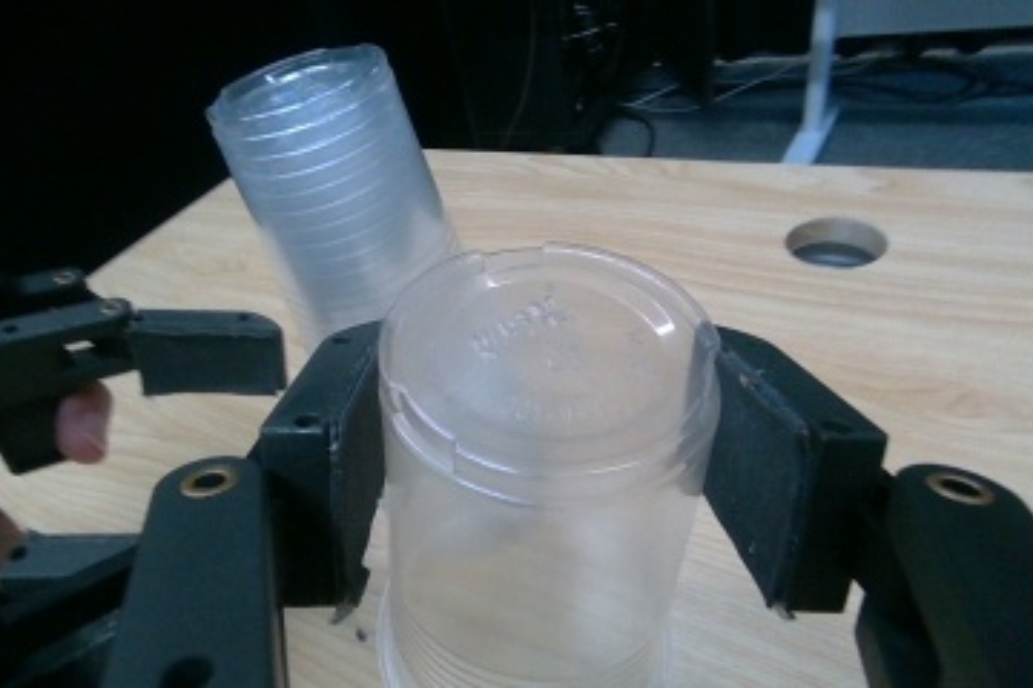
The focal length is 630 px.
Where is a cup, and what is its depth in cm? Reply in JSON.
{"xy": [549, 348], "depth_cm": 9.1}
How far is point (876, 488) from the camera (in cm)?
7.1
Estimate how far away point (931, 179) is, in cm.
36.7
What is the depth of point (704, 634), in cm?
21.2
